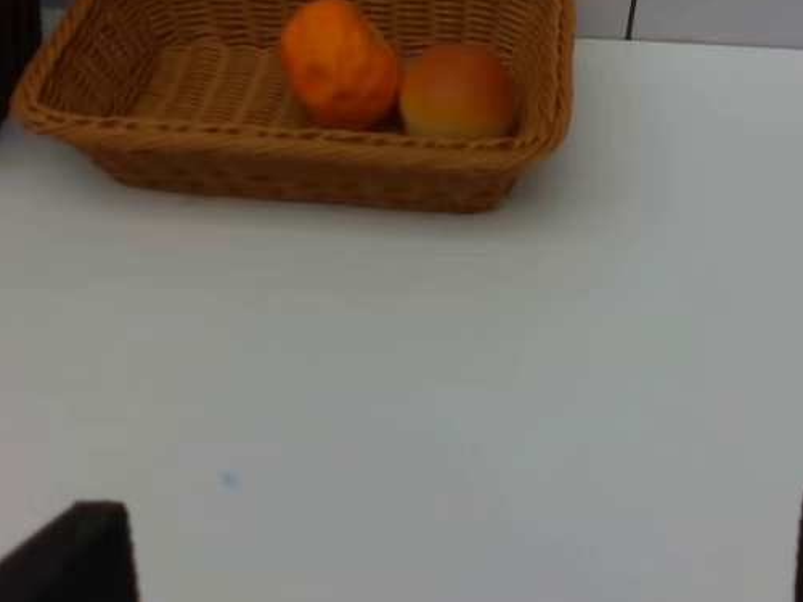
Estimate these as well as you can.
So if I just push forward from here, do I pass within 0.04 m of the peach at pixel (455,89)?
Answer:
yes
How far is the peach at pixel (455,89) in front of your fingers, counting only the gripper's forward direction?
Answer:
0.395 m
